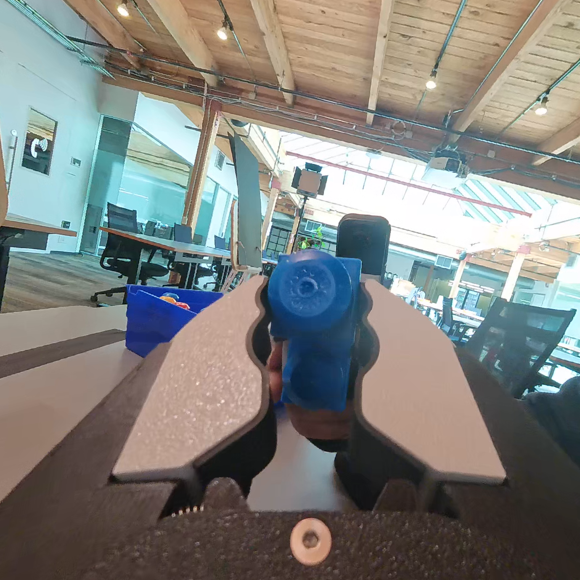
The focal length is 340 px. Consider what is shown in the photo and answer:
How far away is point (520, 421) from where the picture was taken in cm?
6.7

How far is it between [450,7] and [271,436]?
4074 mm

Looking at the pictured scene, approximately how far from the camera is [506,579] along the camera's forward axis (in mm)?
41

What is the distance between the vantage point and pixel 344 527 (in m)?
0.048

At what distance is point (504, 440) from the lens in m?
0.063

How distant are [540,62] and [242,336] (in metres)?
4.543

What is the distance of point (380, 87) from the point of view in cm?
442.3

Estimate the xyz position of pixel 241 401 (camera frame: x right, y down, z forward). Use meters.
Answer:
(-0.010, 0.025, 0.075)

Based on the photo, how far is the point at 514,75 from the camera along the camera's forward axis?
3489mm

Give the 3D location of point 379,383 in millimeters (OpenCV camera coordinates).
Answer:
(22, 23, 78)

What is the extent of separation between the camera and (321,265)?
0.111 m

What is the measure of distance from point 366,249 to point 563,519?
248 millimetres

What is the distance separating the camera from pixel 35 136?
5.117 metres

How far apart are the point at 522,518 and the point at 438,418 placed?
0.85 inches

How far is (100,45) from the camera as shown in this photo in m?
5.026

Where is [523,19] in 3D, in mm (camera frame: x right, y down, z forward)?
(1987, -2281, 2850)
